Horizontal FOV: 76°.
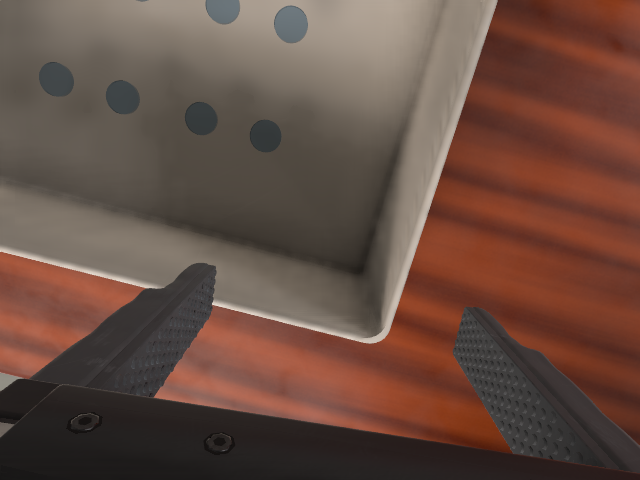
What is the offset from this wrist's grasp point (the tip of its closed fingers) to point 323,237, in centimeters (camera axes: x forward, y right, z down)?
(17.2, -0.4, -3.4)

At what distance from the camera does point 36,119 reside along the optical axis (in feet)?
1.10

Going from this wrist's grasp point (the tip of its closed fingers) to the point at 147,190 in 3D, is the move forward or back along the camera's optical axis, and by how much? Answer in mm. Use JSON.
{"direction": "forward", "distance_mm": 166}

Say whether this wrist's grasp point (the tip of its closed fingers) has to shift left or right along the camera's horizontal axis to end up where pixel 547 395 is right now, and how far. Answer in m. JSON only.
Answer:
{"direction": "right", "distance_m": 0.057}

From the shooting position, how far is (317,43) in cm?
32.0

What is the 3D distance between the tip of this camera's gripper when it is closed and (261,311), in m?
0.07

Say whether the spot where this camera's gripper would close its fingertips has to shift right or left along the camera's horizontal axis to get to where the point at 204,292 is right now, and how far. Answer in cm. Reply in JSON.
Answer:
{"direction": "left", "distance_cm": 5.4}

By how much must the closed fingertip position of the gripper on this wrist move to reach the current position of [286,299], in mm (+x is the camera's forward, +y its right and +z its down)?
(79, -29, 7)

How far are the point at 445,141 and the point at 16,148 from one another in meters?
0.35

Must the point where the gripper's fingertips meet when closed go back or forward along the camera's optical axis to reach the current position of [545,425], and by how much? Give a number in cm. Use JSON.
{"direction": "back", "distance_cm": 7.1}

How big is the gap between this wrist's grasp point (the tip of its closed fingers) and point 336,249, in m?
0.18

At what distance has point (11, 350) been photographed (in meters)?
0.39

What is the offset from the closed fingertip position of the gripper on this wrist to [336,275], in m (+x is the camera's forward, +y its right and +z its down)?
(0.157, 0.006, -0.002)

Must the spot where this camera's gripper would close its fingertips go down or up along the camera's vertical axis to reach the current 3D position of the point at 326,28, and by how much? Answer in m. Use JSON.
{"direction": "up", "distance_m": 0.197}

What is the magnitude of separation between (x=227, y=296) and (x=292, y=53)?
201mm

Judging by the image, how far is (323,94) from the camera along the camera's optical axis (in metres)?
0.33

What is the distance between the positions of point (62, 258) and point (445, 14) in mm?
299

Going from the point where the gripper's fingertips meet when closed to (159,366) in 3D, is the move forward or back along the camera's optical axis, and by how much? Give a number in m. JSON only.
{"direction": "back", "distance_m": 0.060}

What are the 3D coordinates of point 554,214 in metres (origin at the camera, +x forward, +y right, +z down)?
(0.352, 0.203, -0.022)

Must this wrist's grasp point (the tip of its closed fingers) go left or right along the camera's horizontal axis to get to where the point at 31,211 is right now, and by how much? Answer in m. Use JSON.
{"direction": "left", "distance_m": 0.218}
